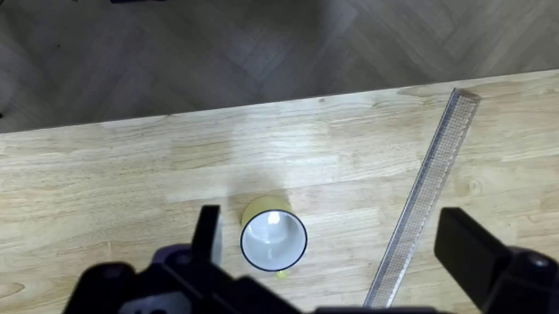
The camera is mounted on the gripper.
Find the distance between the point at (354, 36) and the camera. In centimetres, please. A rough figure will do. Write numbers in words.

One hundred twenty-nine centimetres

how far away is the point at (180, 160) from the camera in this shot
In centimetres, please. A rough figure will do. Write numbers in words.

Sixty-one centimetres

Looking at this photo, is the point at (318, 77) farther from the camera than the point at (336, 139)? Yes or no?

Yes

Out of the point at (257, 288) and the point at (272, 142), which is closer in?

The point at (257, 288)

